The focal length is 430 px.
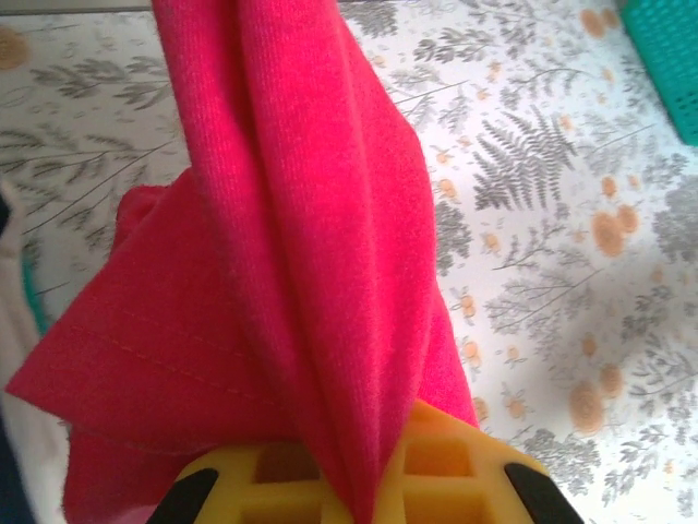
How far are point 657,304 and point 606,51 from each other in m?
0.300

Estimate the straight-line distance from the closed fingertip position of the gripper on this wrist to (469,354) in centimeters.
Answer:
24.7

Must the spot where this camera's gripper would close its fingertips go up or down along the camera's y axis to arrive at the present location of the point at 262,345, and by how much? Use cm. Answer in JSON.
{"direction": "up", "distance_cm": 2.1}

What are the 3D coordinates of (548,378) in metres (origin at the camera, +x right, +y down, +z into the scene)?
(0.161, 0.095, 0.349)

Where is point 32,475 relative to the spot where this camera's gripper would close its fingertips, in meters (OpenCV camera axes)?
(-0.119, 0.043, 0.060)

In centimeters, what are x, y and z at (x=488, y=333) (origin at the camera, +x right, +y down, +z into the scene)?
(10.7, 5.6, 33.4)

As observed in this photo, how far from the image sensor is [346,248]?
0.067m

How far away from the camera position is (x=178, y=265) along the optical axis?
0.265 ft

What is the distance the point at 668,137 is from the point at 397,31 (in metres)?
0.375

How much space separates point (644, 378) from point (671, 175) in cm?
25.4

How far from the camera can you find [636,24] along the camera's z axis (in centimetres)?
51.2

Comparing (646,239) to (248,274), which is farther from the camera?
(646,239)

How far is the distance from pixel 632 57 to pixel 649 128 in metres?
0.096

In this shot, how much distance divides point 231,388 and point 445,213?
29.1 centimetres

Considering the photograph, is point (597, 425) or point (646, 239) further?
point (646, 239)

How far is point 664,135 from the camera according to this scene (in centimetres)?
50.8

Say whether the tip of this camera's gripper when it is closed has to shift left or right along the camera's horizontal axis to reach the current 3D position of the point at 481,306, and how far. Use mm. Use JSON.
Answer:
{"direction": "right", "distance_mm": 101}

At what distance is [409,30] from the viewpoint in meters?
0.373

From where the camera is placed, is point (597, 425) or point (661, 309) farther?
point (661, 309)

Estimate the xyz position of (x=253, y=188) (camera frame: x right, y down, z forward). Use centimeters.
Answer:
(-1.6, -1.2, 6.7)

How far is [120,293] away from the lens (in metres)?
0.080

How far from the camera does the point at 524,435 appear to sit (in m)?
0.327

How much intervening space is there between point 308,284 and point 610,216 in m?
0.456

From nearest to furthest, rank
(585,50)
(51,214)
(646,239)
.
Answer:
(51,214)
(646,239)
(585,50)

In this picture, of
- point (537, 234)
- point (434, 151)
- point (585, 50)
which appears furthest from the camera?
point (585, 50)

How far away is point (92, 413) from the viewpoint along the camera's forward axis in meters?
0.076

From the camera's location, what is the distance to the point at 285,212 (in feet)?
0.216
